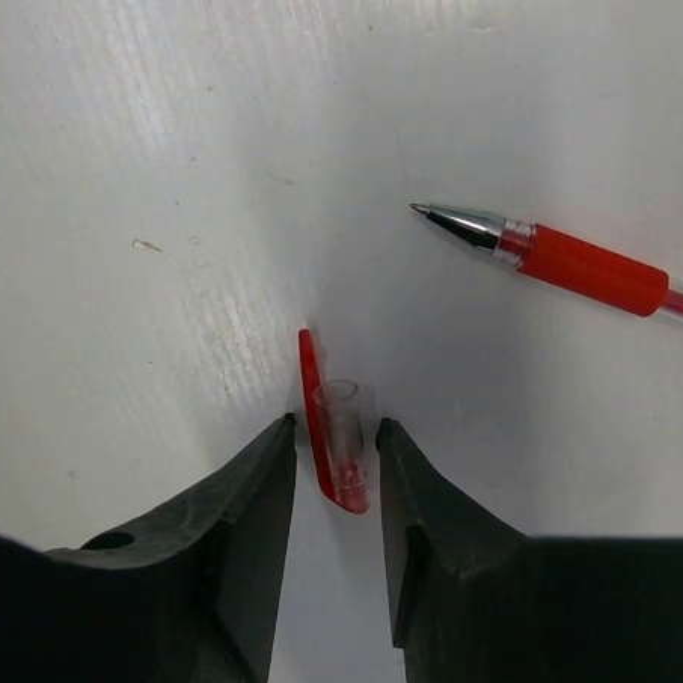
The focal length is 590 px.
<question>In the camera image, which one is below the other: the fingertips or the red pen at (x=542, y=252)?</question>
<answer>the fingertips</answer>
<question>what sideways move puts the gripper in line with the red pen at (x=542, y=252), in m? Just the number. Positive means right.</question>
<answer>+0.043</answer>
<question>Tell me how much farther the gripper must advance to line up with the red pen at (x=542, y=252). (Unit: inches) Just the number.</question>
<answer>0.5</answer>
